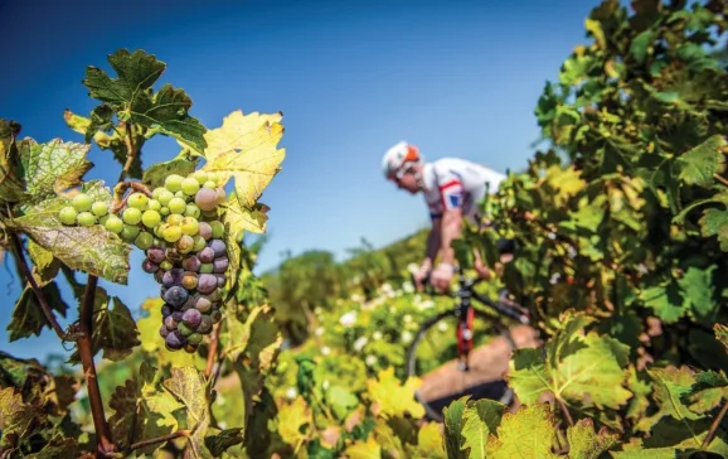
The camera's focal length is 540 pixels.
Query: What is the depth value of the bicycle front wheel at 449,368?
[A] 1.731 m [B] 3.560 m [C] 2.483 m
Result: [B]
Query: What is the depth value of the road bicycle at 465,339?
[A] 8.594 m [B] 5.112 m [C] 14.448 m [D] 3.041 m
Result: [D]
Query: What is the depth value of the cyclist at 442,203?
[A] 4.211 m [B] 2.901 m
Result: [B]
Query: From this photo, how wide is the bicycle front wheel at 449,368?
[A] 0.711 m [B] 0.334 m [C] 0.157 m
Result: [A]
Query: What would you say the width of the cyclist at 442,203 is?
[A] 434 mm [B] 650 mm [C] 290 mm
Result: [A]
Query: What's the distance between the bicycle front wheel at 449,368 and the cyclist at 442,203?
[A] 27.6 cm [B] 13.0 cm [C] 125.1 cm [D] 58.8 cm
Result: [C]
